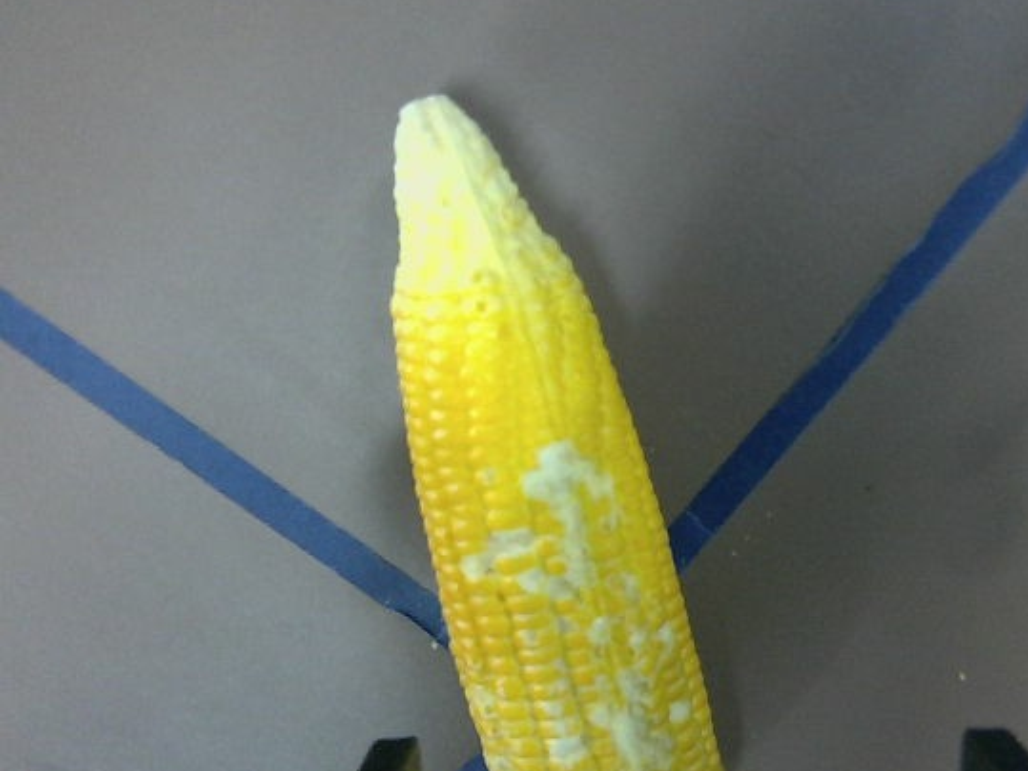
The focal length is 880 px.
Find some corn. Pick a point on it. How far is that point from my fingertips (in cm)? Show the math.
Where the fingertips would meet: pixel (683, 754), depth ≈ 16.0 cm
Corn: pixel (555, 586), depth ≈ 15.6 cm
Ahead = object depth - fingertip depth = 15.6 - 16.0 = -0.4 cm
Right of the fingertips ≈ -2.3 cm
Down from the fingertips ≈ -3.1 cm
Total distance = √(ahead² + right² + down²) = √((-0.4)² + (-2.3)² + (-3.1)²) = 3.9 cm
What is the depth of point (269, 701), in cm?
20.1
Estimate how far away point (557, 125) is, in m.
0.166
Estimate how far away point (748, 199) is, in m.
0.174
